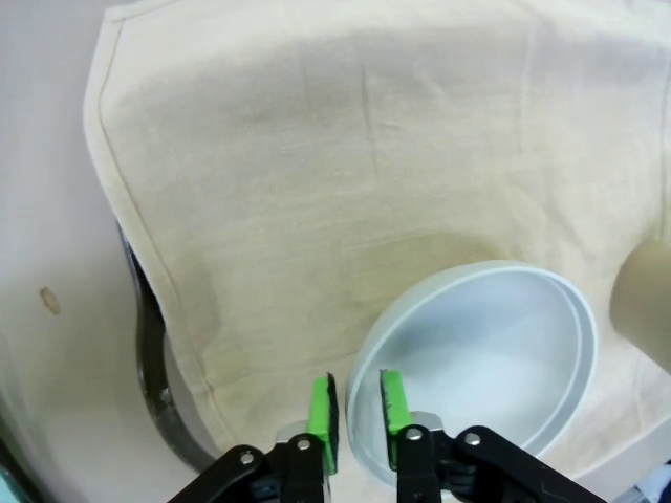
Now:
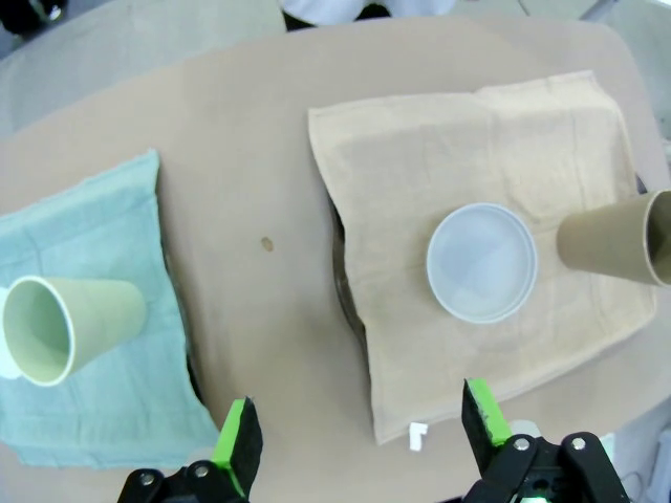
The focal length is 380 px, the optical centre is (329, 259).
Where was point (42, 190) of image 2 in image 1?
out of view
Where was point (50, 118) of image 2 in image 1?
out of view
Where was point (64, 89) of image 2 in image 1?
out of view
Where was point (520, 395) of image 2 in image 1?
out of view
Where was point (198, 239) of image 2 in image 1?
out of view
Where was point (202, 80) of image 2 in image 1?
out of view
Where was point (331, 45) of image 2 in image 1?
out of view
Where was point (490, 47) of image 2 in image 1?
out of view
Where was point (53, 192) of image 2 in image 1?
out of view
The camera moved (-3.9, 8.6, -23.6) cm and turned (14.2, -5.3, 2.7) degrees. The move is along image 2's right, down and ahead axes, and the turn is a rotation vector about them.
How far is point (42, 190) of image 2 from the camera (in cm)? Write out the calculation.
In image 1: out of view, so can't triangulate
Depth by eye ≈ 34.2 cm
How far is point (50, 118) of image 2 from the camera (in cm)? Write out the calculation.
In image 1: out of view, so can't triangulate
Depth by eye ≈ 34.2 cm
